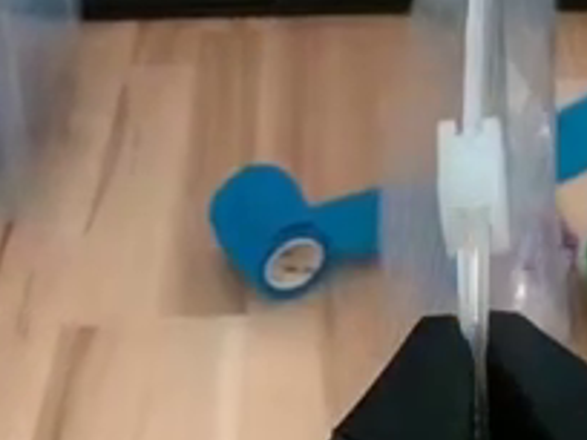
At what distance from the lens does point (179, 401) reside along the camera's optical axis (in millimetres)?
426

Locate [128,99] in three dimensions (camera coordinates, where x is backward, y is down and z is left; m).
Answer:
(-0.608, -0.078, 0.105)

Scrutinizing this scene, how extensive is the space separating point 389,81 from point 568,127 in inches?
4.75

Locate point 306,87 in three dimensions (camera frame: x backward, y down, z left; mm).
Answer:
(-608, -87, -9)

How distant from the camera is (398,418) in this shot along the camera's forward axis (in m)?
0.08

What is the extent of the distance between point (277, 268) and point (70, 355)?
106mm

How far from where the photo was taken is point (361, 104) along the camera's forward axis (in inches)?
23.28

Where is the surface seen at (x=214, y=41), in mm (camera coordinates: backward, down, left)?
(-655, -125, 54)

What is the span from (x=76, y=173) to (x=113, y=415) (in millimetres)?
178

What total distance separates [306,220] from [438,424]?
0.37 m

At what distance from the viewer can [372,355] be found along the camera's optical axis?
44.0 centimetres

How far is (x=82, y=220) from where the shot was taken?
52.0cm

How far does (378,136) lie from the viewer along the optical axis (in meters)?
0.56

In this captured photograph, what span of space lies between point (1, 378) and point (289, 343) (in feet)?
0.44

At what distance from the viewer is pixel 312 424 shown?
413 millimetres

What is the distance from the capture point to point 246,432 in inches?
16.22

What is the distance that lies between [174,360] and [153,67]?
0.842 feet

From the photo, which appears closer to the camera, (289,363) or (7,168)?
(289,363)

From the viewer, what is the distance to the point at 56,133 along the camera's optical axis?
58.1 centimetres
